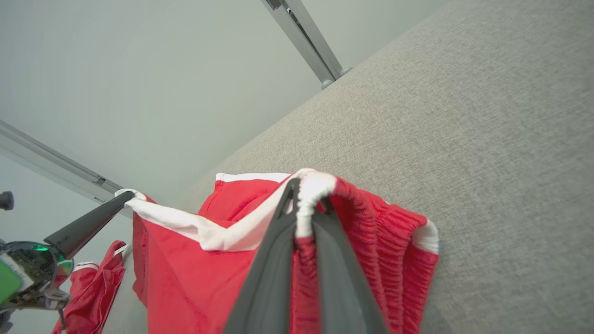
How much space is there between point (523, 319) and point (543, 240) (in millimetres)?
36

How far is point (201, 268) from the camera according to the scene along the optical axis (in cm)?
18.8

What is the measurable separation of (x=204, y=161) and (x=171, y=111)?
0.737 ft

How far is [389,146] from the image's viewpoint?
184 mm

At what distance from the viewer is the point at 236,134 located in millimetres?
815

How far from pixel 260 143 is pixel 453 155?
0.910 feet

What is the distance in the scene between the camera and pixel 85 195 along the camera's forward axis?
0.845 metres

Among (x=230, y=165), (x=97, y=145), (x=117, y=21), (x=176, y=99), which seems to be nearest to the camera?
(x=230, y=165)

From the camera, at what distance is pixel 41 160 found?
31.31 inches

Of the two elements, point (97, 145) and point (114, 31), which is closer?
point (114, 31)

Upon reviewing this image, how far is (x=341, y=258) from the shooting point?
0.064m

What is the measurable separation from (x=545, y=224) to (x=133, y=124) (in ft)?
3.217

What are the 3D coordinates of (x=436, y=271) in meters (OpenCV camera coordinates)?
(0.072, 0.055, 0.117)

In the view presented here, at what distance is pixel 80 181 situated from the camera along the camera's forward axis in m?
0.874

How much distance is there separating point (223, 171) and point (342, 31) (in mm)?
476

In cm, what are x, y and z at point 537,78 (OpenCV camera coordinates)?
(15.5, -5.7, 14.1)

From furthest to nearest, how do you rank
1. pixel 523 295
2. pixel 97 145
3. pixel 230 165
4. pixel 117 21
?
pixel 97 145, pixel 117 21, pixel 230 165, pixel 523 295

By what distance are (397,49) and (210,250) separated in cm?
30.8

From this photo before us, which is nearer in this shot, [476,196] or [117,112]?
[476,196]

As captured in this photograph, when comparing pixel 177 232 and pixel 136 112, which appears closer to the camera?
pixel 177 232

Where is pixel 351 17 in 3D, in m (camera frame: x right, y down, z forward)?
(0.137, -0.373, 0.568)

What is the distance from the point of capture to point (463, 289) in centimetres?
10.7

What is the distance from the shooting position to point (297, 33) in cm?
59.9
